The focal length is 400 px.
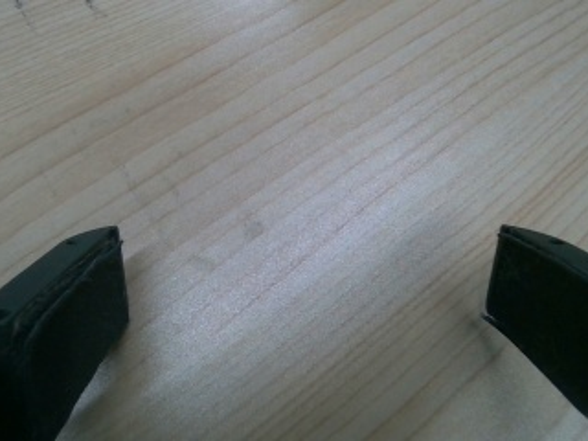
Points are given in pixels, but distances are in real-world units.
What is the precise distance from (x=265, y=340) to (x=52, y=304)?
51mm

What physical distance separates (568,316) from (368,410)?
0.046 metres

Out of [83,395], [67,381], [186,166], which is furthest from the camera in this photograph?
[186,166]

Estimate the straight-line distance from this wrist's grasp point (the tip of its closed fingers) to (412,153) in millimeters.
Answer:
43

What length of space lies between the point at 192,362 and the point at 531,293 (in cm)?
7.3

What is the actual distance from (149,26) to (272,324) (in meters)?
0.105

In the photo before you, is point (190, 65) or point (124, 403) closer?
point (124, 403)

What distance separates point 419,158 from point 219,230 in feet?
0.205

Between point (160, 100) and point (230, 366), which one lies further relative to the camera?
point (160, 100)

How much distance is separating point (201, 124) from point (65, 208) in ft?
0.147

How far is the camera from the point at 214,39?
129 millimetres

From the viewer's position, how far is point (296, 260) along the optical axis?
0.105m

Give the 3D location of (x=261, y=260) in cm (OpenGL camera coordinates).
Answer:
(-0.9, -1.0, -10.4)

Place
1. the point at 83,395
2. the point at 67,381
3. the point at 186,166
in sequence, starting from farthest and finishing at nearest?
1. the point at 186,166
2. the point at 83,395
3. the point at 67,381

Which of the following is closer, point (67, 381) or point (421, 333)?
point (67, 381)

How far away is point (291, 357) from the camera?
0.313ft

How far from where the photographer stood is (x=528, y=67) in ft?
0.453

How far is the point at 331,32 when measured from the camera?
0.136m

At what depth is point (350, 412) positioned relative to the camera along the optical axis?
92 millimetres

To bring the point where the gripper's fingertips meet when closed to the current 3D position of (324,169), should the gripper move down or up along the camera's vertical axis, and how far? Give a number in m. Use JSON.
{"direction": "up", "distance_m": 0.021}

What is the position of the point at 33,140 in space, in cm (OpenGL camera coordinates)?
(-7.5, 2.3, -10.9)

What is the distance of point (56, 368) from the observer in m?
0.059

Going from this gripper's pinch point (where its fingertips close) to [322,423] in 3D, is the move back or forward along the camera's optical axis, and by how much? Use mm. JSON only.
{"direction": "back", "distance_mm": 22}

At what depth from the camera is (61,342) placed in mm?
60

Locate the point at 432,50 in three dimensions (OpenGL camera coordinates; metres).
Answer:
(0.046, 0.057, -0.137)

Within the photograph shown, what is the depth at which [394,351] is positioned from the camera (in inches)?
3.88

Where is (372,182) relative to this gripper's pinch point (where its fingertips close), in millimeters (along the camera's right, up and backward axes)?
(20, 17, -3)
